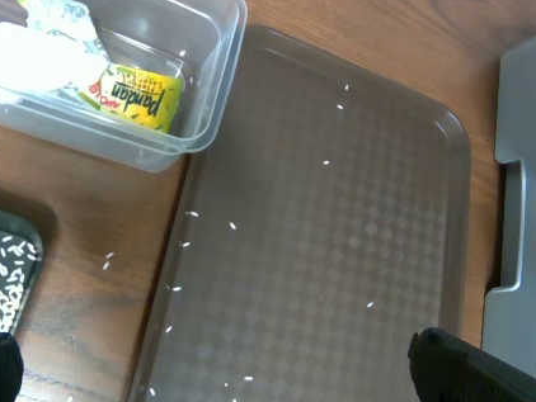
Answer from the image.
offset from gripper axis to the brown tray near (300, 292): Right by 7.3cm and down by 15.8cm
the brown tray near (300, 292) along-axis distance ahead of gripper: 22.6cm
